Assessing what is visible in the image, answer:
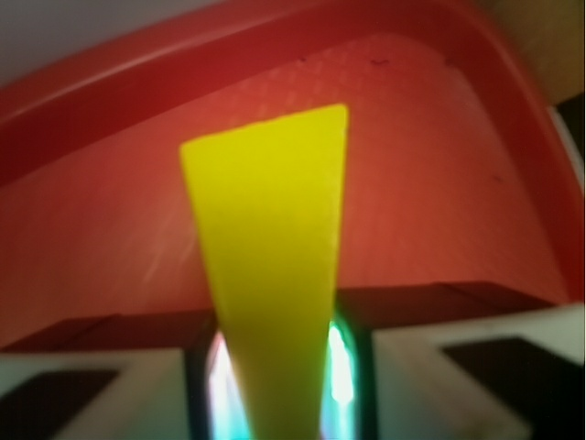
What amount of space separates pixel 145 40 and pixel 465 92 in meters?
0.122

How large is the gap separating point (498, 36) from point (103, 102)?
14.5cm

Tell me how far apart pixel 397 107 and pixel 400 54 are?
0.022m

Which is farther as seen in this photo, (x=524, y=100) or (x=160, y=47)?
(x=524, y=100)

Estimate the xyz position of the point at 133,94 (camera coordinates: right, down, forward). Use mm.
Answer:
(-44, -39, 89)

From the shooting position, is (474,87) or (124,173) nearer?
(124,173)

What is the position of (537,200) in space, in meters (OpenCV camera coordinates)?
(0.111, -0.010, 0.121)

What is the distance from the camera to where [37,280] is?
0.287ft

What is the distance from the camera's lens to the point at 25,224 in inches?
3.46

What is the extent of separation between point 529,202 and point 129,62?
16.0 centimetres

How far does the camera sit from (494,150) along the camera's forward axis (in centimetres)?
12.1

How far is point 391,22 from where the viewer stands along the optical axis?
109 mm

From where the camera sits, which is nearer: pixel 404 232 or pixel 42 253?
pixel 42 253

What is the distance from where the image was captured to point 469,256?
4.56 inches

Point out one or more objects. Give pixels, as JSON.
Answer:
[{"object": "small yellow wedge block", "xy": [270, 267]}]

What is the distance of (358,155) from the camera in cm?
10.9

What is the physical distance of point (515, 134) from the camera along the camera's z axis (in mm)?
117

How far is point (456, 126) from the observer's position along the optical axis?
4.63 inches
